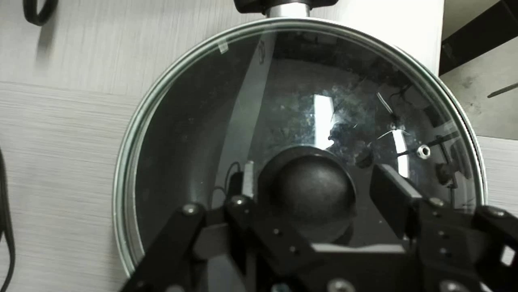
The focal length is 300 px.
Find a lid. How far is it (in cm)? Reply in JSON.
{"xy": [292, 86], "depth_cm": 23.0}
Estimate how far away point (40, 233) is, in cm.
32.3
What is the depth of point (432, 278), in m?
0.075
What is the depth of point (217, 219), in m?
0.118
